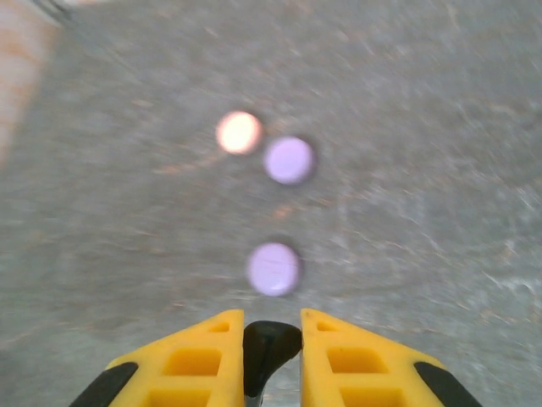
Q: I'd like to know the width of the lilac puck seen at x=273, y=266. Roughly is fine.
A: 5 centimeters.
